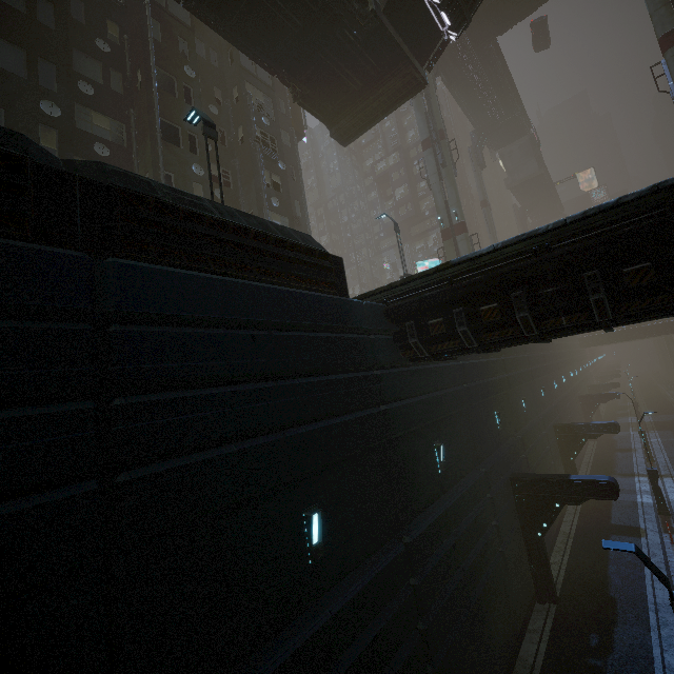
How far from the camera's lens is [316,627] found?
5.66 m

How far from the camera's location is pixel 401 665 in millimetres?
6969

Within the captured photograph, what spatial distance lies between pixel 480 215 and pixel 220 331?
252 ft

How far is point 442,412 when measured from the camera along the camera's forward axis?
1101 centimetres

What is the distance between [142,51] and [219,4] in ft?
18.4

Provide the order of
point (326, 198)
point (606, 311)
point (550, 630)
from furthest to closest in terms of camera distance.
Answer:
point (326, 198) → point (550, 630) → point (606, 311)

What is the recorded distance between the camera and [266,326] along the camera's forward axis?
644 cm

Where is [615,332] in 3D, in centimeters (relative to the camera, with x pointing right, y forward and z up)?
(4024, 4869, 68)

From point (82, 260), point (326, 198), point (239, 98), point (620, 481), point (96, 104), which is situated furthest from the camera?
point (326, 198)

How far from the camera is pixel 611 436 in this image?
37.2 m

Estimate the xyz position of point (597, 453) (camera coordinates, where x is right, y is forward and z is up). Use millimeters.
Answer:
(24750, 32000, -11050)

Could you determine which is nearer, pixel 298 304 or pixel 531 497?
pixel 298 304

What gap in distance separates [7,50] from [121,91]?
5.08m

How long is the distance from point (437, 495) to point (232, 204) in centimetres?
1945

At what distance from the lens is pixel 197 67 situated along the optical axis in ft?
63.4

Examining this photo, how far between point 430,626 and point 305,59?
2299 centimetres

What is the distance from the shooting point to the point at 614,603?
13.0 metres

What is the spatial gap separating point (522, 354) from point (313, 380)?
66.6 feet

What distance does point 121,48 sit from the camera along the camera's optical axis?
696 inches

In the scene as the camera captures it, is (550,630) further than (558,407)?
No

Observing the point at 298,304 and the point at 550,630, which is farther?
the point at 550,630

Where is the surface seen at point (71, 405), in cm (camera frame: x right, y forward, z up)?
(-306, 388, -79)

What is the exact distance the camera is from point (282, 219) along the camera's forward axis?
22.2 m
